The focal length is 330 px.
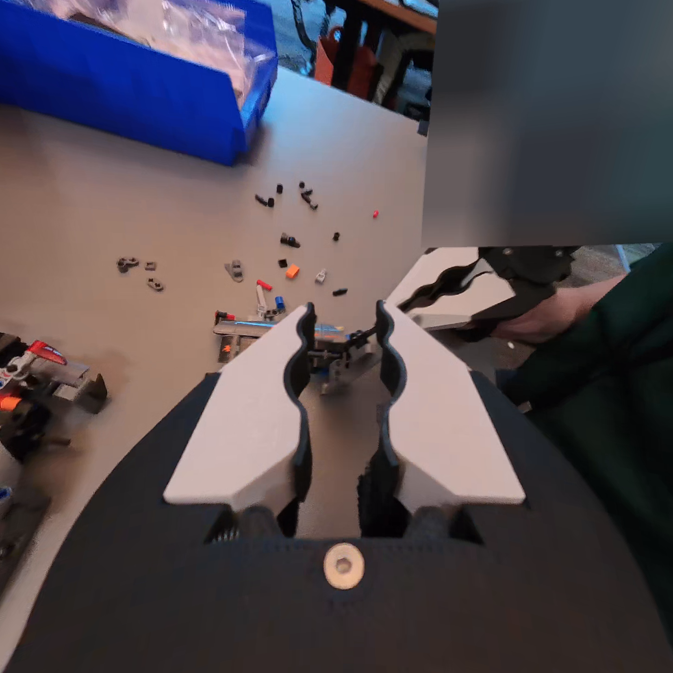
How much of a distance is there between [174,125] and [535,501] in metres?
0.448

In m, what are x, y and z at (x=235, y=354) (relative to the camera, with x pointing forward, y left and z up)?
(0.263, 0.079, -0.015)

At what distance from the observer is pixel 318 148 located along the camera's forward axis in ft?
1.529

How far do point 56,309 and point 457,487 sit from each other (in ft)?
1.050

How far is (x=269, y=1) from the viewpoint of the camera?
269.1 centimetres

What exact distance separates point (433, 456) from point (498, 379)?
13.44 inches

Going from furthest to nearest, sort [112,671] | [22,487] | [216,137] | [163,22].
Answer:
1. [163,22]
2. [216,137]
3. [22,487]
4. [112,671]

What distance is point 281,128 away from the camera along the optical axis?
0.469m

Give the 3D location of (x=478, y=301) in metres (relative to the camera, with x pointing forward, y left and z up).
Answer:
(0.232, -0.103, 0.025)

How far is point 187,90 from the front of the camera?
0.326 m

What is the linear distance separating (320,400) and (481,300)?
14.9 cm

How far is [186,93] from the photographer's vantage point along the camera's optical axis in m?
0.328

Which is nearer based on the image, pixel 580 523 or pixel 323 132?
pixel 580 523

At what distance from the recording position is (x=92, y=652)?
42 mm

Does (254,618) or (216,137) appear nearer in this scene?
(254,618)

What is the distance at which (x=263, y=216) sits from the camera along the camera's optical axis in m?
0.372

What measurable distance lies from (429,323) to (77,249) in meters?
0.309

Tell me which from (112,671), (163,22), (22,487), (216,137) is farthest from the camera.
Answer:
(163,22)

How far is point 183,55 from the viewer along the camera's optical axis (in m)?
0.427

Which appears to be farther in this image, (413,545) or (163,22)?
(163,22)

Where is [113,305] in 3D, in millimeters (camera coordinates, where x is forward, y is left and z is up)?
(278, 184, 26)

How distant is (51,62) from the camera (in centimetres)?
32.0

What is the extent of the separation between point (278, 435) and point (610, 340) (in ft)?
1.076
